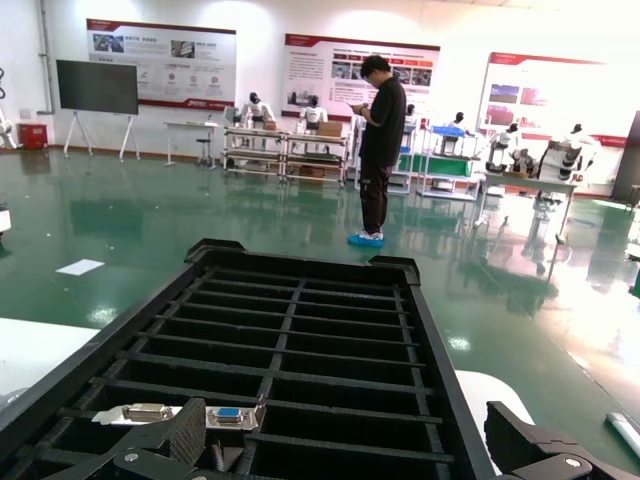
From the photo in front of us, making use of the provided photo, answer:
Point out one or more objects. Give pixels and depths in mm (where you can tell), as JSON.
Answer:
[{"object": "bare graphics card", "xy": [179, 413]}, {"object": "black container", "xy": [299, 275], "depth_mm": 610}]

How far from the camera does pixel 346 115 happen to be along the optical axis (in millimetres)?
6427

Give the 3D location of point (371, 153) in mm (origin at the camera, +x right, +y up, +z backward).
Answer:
(385, 695, -3061)

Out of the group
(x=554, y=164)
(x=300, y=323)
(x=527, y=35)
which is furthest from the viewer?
(x=527, y=35)

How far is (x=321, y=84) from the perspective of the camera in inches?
248.42

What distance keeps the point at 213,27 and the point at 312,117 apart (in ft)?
6.967

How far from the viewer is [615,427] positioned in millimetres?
1591

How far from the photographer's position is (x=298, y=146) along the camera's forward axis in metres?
6.151

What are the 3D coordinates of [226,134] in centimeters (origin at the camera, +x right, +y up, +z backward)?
(-148.2, 167.6, -606.9)

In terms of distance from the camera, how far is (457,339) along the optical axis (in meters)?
2.206

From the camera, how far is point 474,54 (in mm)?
6067

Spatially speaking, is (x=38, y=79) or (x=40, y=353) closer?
(x=40, y=353)

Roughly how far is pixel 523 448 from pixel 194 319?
1.356 feet

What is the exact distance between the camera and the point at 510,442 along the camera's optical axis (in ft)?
0.435

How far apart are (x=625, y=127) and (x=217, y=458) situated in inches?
306.21

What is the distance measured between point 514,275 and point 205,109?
213.15 inches

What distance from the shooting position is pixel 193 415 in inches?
5.54

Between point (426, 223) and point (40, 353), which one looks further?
point (426, 223)
